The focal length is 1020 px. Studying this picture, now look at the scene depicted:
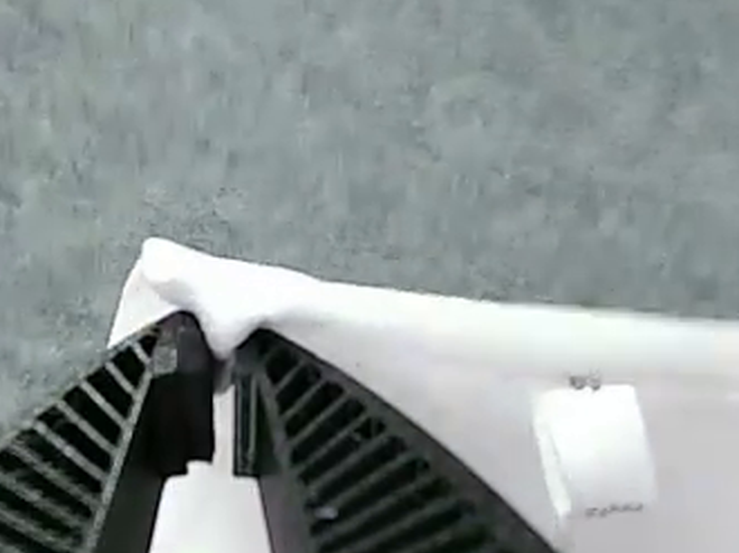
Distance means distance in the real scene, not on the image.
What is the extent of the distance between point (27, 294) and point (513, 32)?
0.544ft

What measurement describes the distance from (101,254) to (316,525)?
17.3 centimetres

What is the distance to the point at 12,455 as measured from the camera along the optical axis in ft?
0.328

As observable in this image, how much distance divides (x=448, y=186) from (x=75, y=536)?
20.3 centimetres

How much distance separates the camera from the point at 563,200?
288 millimetres

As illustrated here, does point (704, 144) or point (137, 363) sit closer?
point (137, 363)

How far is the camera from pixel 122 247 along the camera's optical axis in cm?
25.6

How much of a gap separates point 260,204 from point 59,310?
0.196ft

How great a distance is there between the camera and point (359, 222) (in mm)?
272

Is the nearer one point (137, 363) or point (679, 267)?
point (137, 363)

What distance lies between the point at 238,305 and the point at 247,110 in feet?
0.493

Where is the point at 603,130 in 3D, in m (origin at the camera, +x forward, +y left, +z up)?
(0.302, -0.068, 0.043)

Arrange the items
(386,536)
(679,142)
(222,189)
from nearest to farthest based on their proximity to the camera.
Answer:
(386,536), (222,189), (679,142)

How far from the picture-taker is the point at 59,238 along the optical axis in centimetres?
25.3

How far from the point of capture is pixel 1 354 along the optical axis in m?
0.237

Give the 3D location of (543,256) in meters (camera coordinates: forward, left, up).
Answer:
(0.278, -0.046, 0.006)

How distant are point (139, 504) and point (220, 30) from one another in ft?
0.687

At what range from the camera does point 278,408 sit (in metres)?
0.115

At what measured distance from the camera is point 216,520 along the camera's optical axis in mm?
218

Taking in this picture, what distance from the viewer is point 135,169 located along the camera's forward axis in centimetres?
26.7

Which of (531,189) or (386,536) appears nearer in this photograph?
(386,536)

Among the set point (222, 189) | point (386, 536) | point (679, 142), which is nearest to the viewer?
point (386, 536)

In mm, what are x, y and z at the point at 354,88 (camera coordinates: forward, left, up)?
(293, 4, 55)
